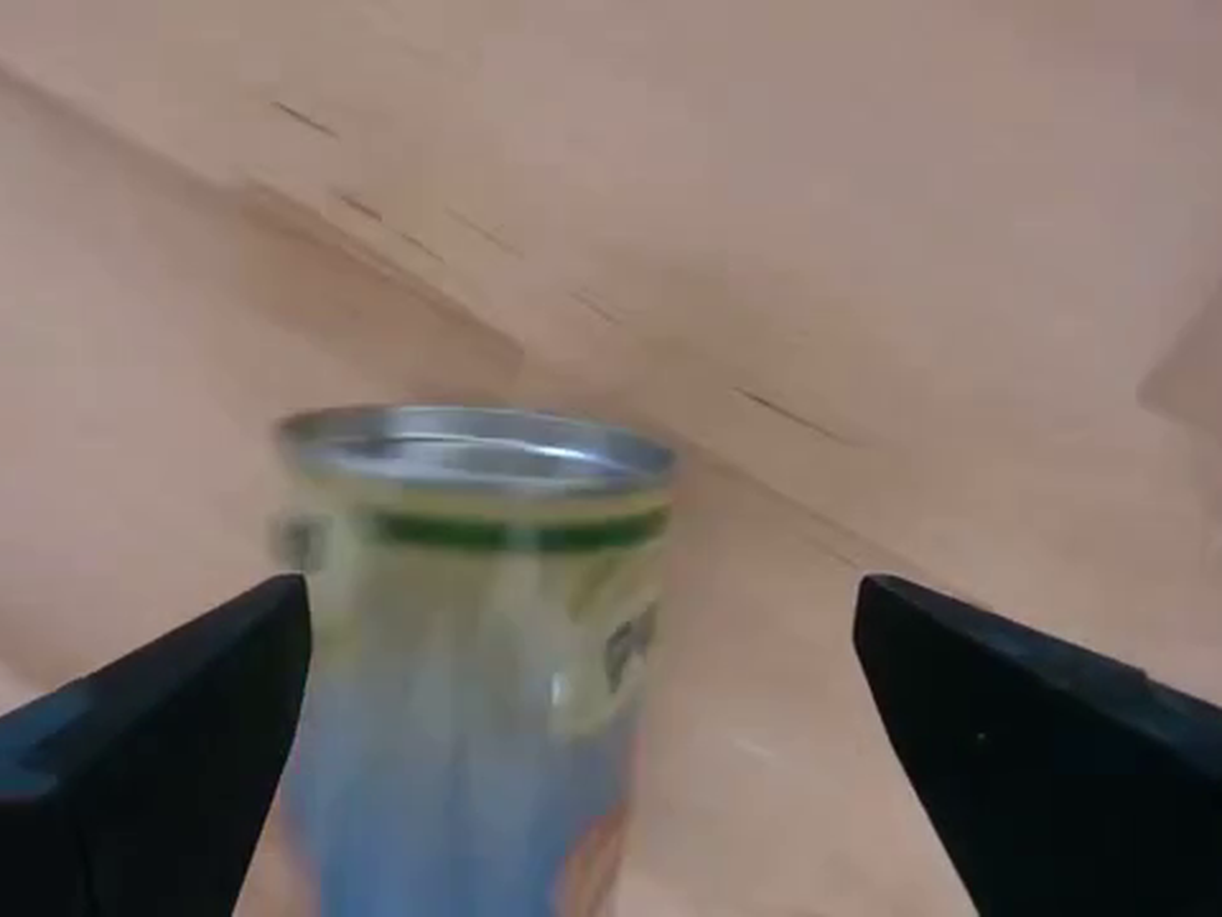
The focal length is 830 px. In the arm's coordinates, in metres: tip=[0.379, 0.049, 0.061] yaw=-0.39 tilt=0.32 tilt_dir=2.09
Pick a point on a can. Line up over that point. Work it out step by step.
Can: at (477, 523)
Going straight down, the gripper lands at: (645, 515)
Error right in the picture ≈ -0.025 m
Error up in the picture ≈ 0.004 m
Picture right, in the arm's axes = (cos(yaw), sin(yaw)) = (cos(-0.39), sin(-0.39)) = (0.925, -0.380)
Picture up, in the arm's axes = (-sin(yaw), cos(yaw)) = (0.380, 0.925)
Move = error right × picture right + error up × picture up = -0.025 × (0.925, -0.380) + 0.004 × (0.380, 0.925) = (-0.022, 0.013) m
Target = tip + move = (0.379, 0.049) + (-0.022, 0.013) = (0.357, 0.062) m
Distance to move = √((-0.022)² + 0.013²) = 0.026 m
Lined up before moving (within 0.02 m)? 0.026 ≥ 0.02, so no
